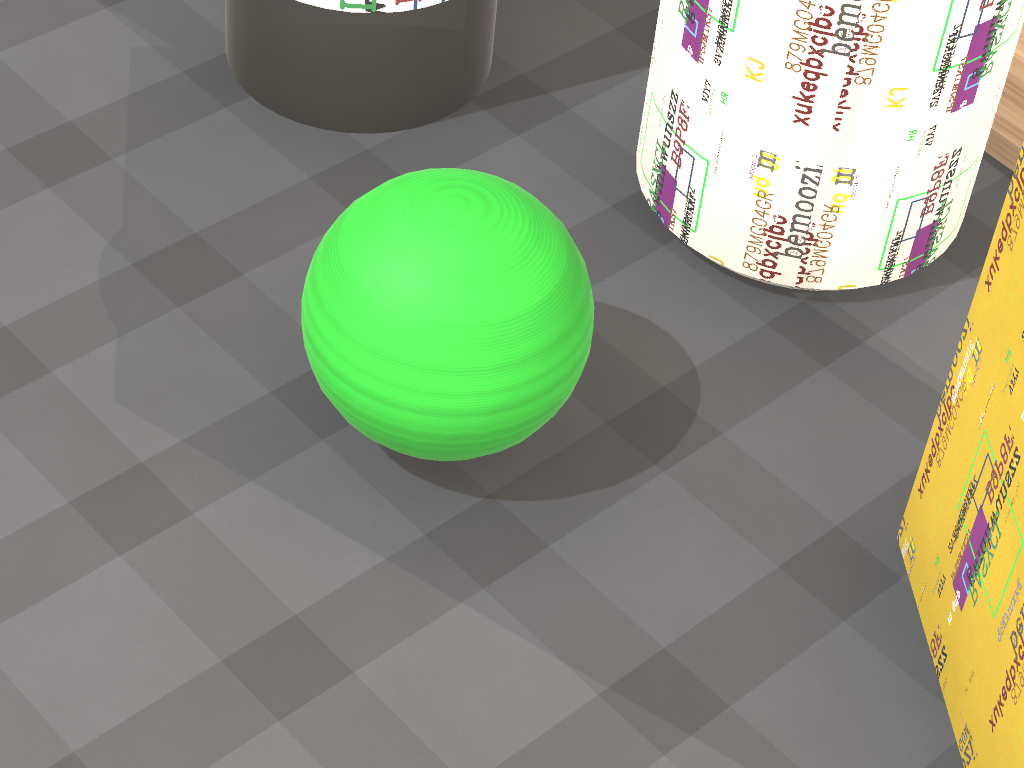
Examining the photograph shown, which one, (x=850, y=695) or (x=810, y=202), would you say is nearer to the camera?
(x=850, y=695)

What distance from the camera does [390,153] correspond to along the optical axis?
0.577 meters

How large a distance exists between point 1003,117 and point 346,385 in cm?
23.1

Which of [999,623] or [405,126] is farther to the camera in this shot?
[405,126]

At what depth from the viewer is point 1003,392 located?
422 millimetres

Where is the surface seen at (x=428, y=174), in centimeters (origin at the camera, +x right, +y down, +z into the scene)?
(-1.9, -4.7, 47.3)

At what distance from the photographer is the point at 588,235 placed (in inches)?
22.03

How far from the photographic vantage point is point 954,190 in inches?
21.16

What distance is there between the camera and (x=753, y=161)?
20.49 inches

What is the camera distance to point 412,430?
1.527ft

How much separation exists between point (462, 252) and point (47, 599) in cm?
11.7

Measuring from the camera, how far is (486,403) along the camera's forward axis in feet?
1.509

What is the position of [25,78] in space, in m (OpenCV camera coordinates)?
(-0.134, -0.084, 0.587)

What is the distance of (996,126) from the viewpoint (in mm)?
594

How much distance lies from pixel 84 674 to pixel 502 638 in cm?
9.0

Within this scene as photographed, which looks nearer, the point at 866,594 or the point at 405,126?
the point at 866,594

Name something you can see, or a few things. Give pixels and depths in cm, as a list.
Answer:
- ball (447,314): 45.2 cm
